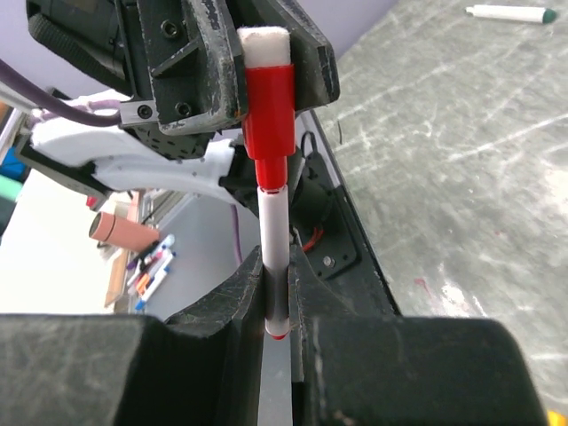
**Question:** Along the viewing direction, how far away is the red cap located at x=269, y=120?
**Answer:** about 8.4 cm

**Question:** Planning a pinch grasp on the red cap located at x=269, y=120: how wide is it?
**Answer:** about 1.3 cm

